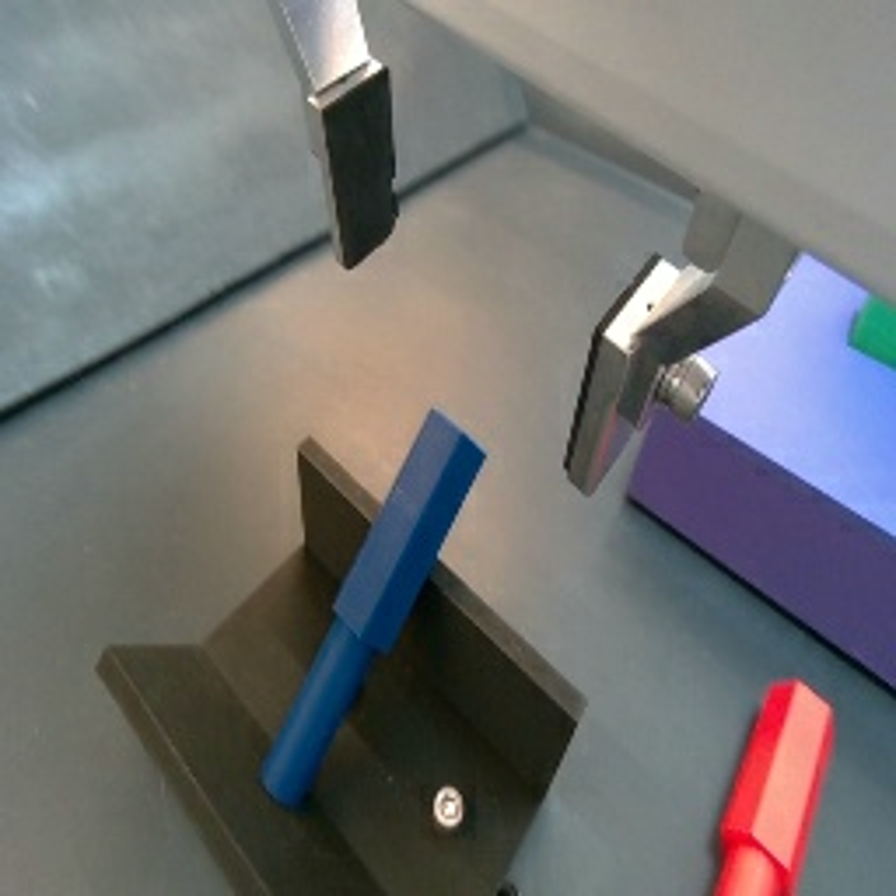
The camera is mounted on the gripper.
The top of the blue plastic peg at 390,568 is 8.3 centimetres above the table.
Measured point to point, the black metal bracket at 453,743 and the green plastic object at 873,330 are 25.0 centimetres apart.
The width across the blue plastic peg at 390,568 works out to 2.1 centimetres.
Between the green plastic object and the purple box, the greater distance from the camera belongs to the green plastic object.
